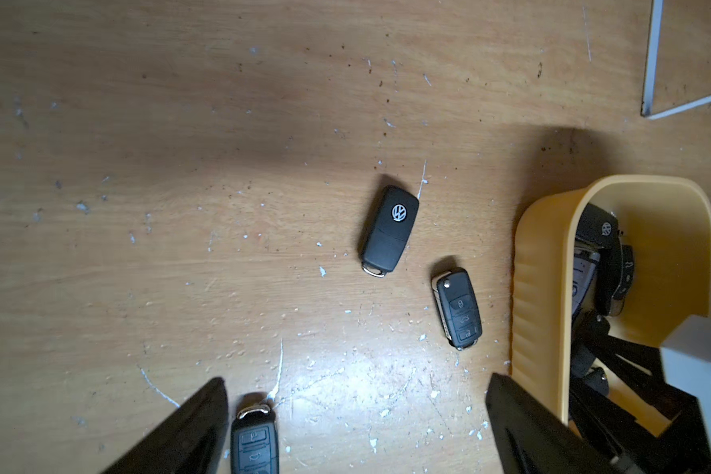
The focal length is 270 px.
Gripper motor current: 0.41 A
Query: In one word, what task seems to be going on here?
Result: Sorting
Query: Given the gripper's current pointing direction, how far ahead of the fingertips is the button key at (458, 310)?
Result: Roughly 11.9 cm ahead of the tips.
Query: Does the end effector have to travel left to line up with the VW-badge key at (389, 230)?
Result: no
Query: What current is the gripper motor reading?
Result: The gripper motor current reads 0.41 A.
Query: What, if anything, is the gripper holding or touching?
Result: The gripper doesn't appear to be holding anything.
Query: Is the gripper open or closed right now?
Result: Open
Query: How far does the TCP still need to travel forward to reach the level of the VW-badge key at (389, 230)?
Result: About 13.0 cm.
